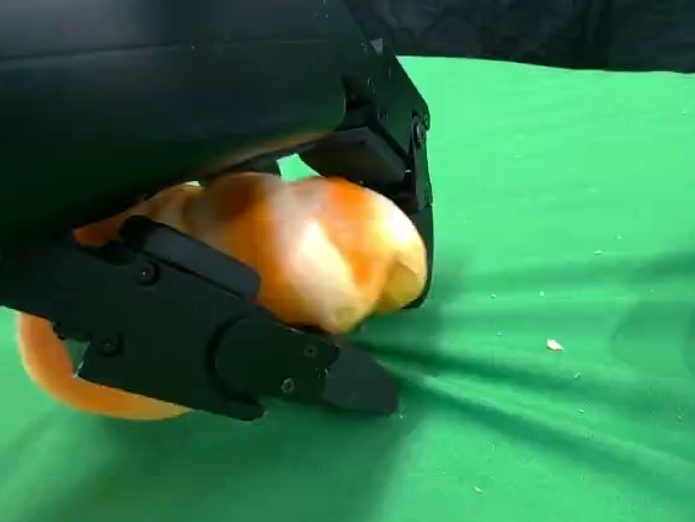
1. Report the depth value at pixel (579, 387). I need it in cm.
Close to 12.7 cm.
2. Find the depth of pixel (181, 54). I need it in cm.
I'd say 6.5 cm.
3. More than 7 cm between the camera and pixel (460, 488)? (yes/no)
Yes.
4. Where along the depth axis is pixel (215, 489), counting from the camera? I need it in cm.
11.6 cm.
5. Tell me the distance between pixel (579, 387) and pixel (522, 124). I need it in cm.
19.0 cm
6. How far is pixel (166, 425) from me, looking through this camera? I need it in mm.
133 mm or so.
